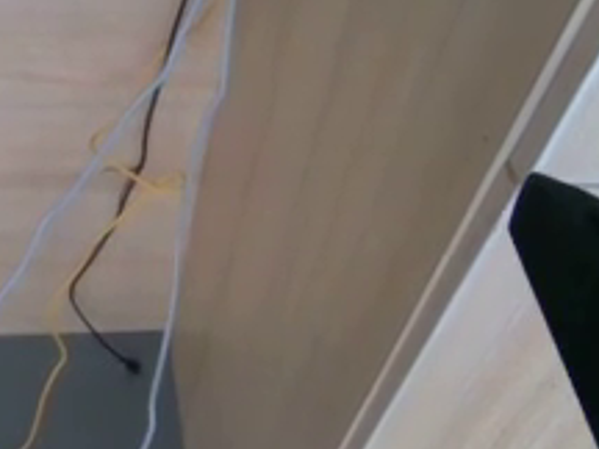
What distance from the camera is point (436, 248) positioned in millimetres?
514

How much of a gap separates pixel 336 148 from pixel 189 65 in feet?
1.13

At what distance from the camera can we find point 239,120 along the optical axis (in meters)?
0.89

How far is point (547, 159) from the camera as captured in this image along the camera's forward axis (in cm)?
43.1

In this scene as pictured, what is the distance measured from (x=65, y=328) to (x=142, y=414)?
16.6 cm

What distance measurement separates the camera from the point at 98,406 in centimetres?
120.6

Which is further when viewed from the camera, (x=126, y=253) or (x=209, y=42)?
(x=126, y=253)

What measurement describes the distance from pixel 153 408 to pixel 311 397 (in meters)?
0.56

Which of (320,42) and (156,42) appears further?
(156,42)

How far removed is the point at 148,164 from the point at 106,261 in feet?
0.60

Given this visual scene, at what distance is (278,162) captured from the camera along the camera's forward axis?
2.539ft

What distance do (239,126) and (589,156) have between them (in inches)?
19.24

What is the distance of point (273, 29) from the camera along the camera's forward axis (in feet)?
2.57

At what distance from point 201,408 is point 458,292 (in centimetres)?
63.6

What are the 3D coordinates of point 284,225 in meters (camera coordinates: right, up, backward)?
(-0.013, -0.001, -0.768)

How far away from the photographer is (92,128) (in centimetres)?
100.4

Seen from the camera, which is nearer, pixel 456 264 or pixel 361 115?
pixel 456 264

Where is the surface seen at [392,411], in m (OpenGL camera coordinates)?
(0.055, -0.115, -0.587)

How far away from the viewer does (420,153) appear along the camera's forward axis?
0.53 meters

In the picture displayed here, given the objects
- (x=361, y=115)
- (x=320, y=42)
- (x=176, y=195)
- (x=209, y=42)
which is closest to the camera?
(x=361, y=115)

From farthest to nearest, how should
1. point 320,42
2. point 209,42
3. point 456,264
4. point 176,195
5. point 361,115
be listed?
1. point 176,195
2. point 209,42
3. point 320,42
4. point 361,115
5. point 456,264

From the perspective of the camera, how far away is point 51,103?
96.6cm

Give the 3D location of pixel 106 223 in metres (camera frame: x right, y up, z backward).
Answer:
(-0.235, 0.002, -1.118)
